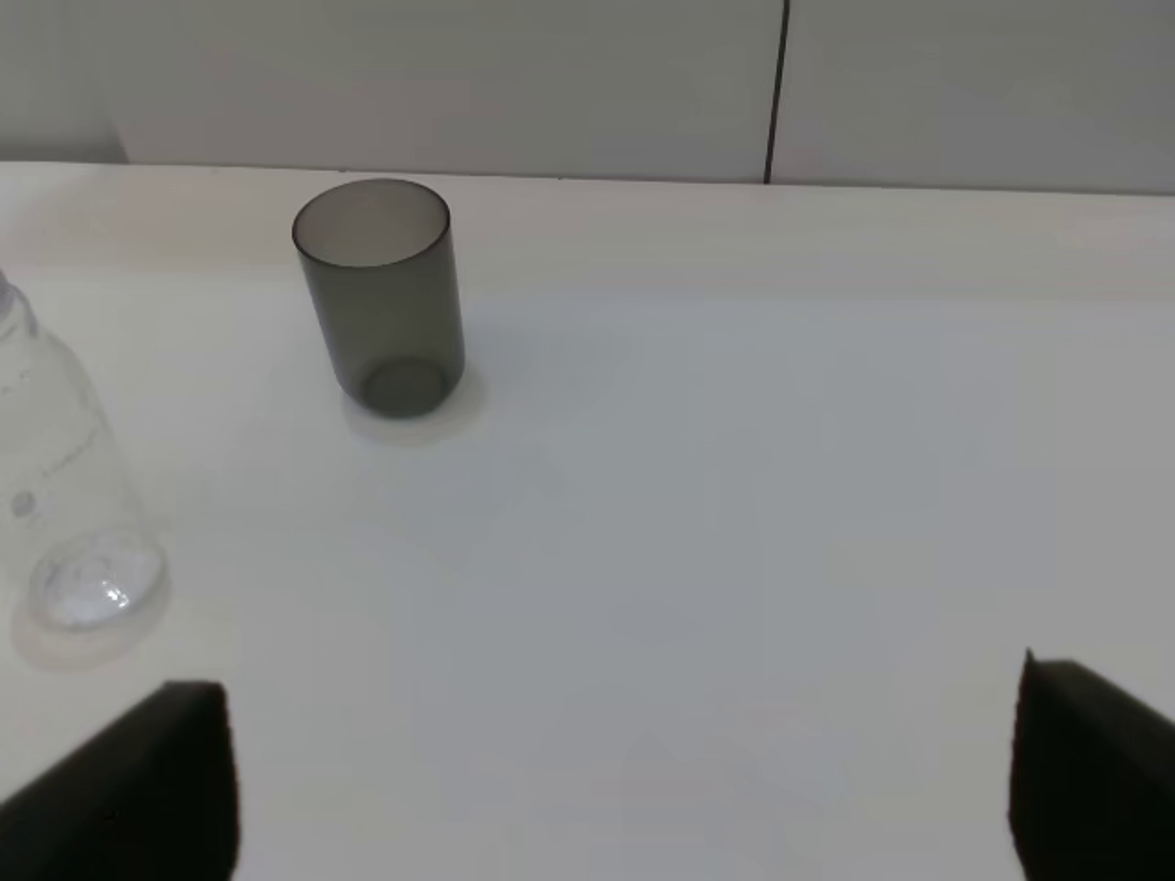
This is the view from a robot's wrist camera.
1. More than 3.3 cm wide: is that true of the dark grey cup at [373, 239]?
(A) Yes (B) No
(A) Yes
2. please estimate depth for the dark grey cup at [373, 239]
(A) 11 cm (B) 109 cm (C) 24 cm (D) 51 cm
(D) 51 cm
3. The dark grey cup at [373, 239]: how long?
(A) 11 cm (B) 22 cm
(A) 11 cm
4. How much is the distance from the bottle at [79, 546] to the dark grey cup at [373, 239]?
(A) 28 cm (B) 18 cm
(B) 18 cm
